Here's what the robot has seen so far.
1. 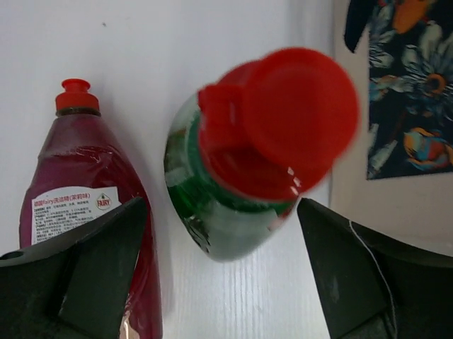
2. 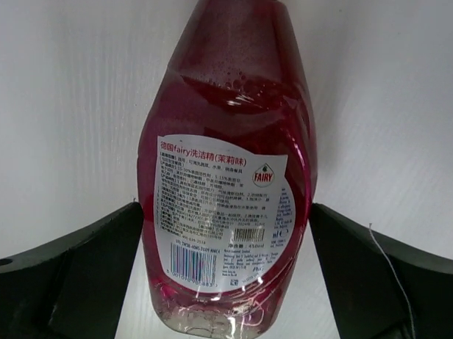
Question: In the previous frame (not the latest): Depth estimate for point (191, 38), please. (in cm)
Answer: 25.4 cm.

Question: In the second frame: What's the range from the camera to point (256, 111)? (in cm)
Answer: 11.1 cm.

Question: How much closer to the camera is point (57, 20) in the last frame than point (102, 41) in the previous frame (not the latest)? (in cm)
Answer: 9.5 cm.

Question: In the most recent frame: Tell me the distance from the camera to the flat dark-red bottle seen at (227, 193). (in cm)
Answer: 12.6 cm.

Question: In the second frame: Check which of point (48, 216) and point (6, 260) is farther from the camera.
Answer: Point (48, 216).

